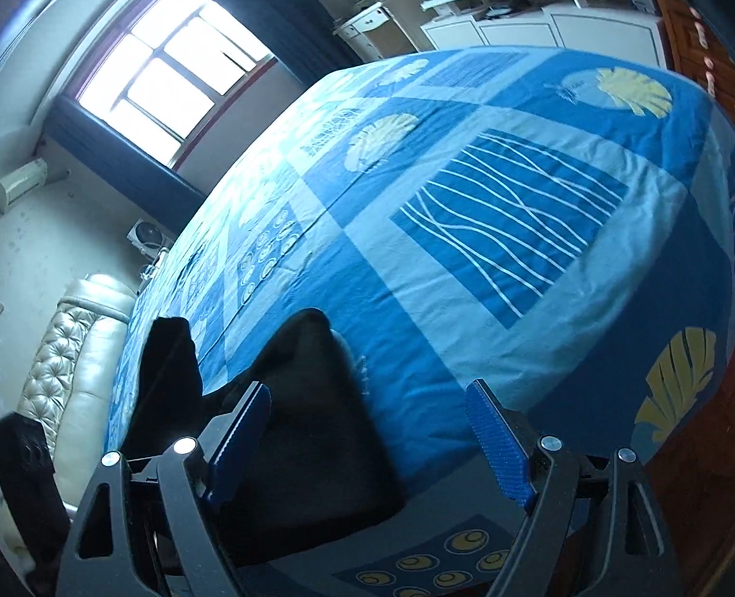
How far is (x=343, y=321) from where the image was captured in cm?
23.9

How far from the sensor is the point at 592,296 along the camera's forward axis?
0.418ft

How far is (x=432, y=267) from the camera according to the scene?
20.8cm

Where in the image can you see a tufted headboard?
(68,360)

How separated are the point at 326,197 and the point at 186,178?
288.1 centimetres

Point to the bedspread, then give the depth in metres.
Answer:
(509, 224), 0.182 metres

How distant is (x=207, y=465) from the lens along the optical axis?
6.6cm

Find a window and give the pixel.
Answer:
[164,66]

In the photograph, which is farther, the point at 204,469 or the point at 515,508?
the point at 515,508

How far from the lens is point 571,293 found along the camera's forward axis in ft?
0.448

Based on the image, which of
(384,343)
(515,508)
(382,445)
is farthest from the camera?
(384,343)

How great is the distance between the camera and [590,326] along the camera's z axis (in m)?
0.123

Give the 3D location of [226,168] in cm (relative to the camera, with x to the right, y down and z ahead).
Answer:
(-139.9, -130.4, 248.2)

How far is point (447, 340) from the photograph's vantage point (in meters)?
0.174

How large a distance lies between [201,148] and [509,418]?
123.99 inches

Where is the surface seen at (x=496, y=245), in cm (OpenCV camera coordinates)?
(8.7, -3.6, 18.3)

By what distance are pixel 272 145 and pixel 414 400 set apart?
945 millimetres

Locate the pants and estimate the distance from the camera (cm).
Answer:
(317, 417), 17.1 cm

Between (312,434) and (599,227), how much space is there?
0.223m

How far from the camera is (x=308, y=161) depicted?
1.638ft

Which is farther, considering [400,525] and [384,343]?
[384,343]
